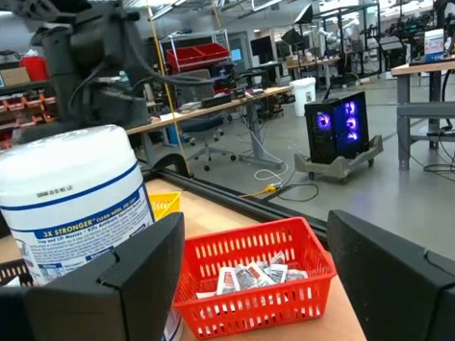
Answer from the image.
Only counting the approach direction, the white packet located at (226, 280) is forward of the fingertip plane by 17.7 centimetres.
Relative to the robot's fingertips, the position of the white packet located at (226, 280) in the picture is lower.
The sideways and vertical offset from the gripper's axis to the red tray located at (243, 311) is 0.8 centimetres to the right and 16.6 centimetres down.
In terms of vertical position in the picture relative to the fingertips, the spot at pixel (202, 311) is further down.
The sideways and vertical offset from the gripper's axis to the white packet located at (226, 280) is 0.8 centimetres to the left and 17.4 centimetres down.
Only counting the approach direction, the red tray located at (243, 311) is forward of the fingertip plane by 12.4 centimetres.
